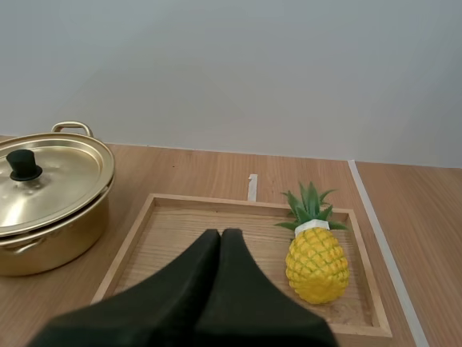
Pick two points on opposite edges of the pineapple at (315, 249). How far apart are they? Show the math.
Real span ≈ 12.3 cm
Endpoints: (303, 187), (326, 302)
Span in the image = √((326 − 303)² + (302 − 187)²) = 117 px
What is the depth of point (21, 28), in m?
0.44
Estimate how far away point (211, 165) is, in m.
0.50
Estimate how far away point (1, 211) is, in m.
0.28
